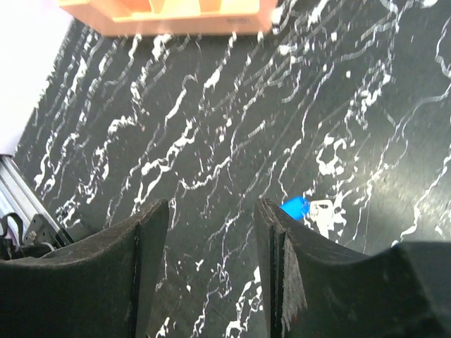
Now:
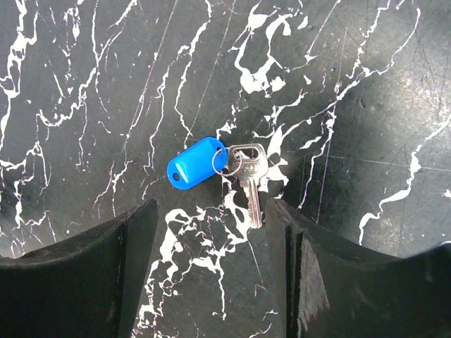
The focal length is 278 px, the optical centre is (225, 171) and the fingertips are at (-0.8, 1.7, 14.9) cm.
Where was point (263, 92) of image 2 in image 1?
[331, 175]
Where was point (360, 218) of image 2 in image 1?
[391, 243]
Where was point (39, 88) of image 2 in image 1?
[186, 166]
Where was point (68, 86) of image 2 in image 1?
[208, 166]
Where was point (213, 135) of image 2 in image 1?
[301, 195]
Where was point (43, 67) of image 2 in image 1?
[193, 155]
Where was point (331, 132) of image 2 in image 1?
[370, 195]
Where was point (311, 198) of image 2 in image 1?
[360, 232]
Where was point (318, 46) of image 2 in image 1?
[360, 153]
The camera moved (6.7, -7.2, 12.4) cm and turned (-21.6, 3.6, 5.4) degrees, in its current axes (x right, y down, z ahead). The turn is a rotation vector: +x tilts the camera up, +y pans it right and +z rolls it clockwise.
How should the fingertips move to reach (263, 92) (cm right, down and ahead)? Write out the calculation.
Same point in image 1: (331, 175)
Lens distortion: small
Corrected for the turn = (331, 175) rotated by (21.6, -3.6, -5.4) degrees = (313, 57)
Parallax in x = 313 - 263 = 50 px
Pixels from centre = 313 - 225 = 88 px
Depth = (focal length · move right - pixels from centre · move ahead) / parallax = (278 · 6.7 - 88 · 12.4) / 50 = (1862.6 - 1091.2) / 50 = 771.4 / 50 = 15.4 cm
Right of the camera = (x - centre x) · depth / focal length = (263 - 225) · 15.4 / 278 = 2.1 cm
Down from the camera = (y - centre y) · depth / focal length = (92 - 171) · 15.4 / 278 = -4.4 cm
From the fingertips = (right, down, depth) - fingertips = (2.1, -4.4, 15.4) - (-0.8, 1.7, 14.9) = (2.9, -6.1, 0.5) cm
If I closed now, would that point be between the fingertips? no
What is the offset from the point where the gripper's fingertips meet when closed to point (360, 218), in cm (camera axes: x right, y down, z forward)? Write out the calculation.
Same point in image 1: (391, 243)
Lens distortion: small
Corrected for the turn = (391, 243) rotated by (21.6, -3.6, -5.4) degrees = (367, 122)
Parallax in y = 122 - 218 = -96 px
Pixels from centre = 122 - 171 = -49 px
Depth = (focal length · move down - pixels from centre · move ahead) / parallax = (278 · (-7.2) - (-49) · 12.4) / (-96) = (-2001.6 - (-607.6)) / (-96) = -1394 / (-96) = 14.5 cm
Right of the camera = (x - centre x) · depth / focal length = (360 - 225) · 14.5 / 278 = 7.0 cm
Down from the camera = (y - centre y) · depth / focal length = (218 - 171) · 14.5 / 278 = 2.5 cm
From the fingertips = (right, down, depth) - fingertips = (7.0, 2.5, 14.5) - (-0.8, 1.7, 14.9) = (7.8, 0.8, -0.4) cm
If I closed now, would that point be between the fingertips? no
